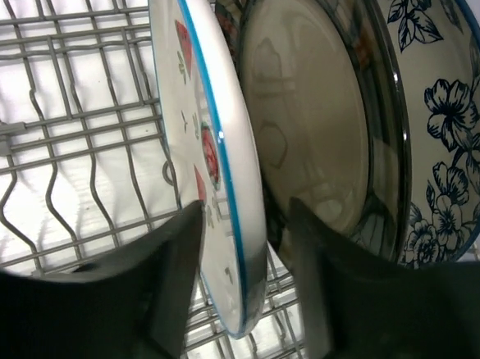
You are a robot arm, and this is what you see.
How much does the wrist need to advance for the fingertips to be even with the floral plate at column 442, row 55?
a. 5 cm
b. 3 cm

a.

What's the along-axis gap between the gripper tips and the dish rack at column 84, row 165?
a. 9 cm
b. 14 cm
c. 6 cm
d. 4 cm

a.

Figure out whether the dish rack lies left or right of the hand.
a. right
b. left

b.

How far does the floral plate at column 442, row 55 sit to either side of the jaws?
a. left by 9 cm
b. right by 9 cm

b.

